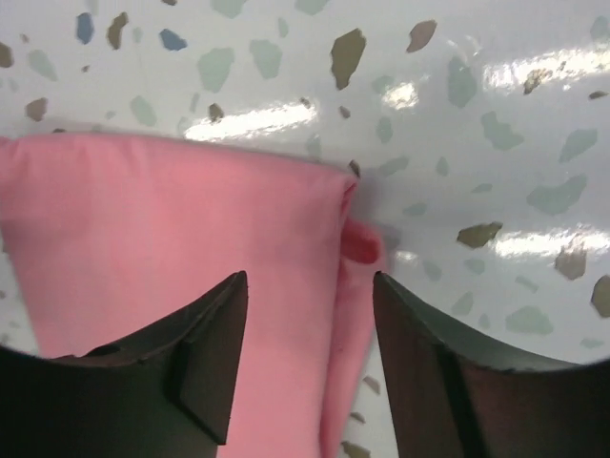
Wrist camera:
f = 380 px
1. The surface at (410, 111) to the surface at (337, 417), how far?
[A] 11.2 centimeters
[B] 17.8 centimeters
B
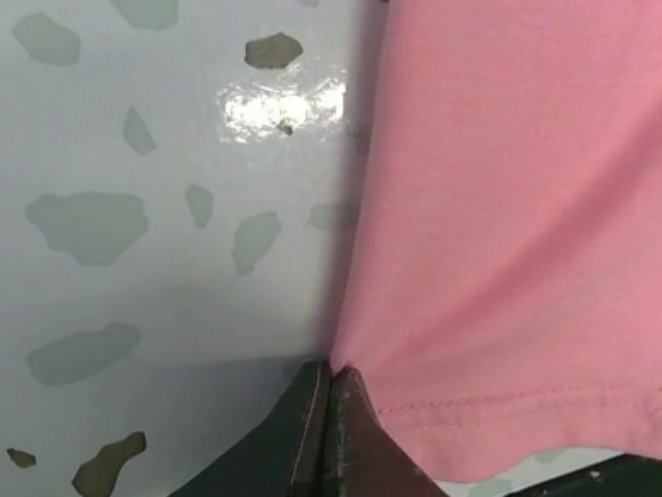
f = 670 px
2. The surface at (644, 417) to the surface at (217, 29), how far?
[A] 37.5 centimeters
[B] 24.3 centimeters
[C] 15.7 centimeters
C
